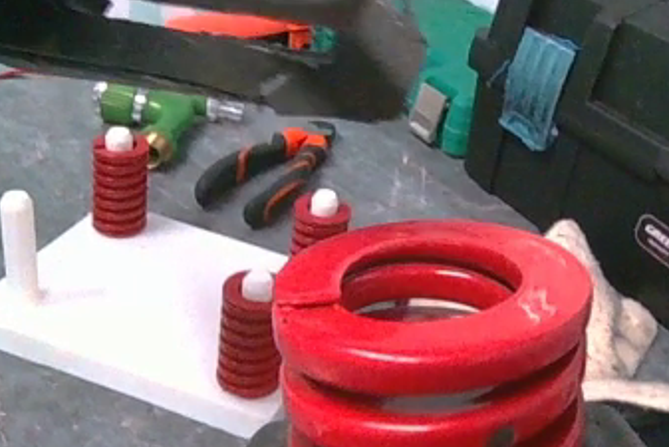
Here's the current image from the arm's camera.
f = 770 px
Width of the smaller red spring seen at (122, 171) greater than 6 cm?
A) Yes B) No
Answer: B) No
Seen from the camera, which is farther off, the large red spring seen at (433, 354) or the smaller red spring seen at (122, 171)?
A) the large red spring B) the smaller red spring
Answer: B) the smaller red spring
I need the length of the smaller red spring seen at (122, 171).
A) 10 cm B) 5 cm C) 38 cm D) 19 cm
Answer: B) 5 cm
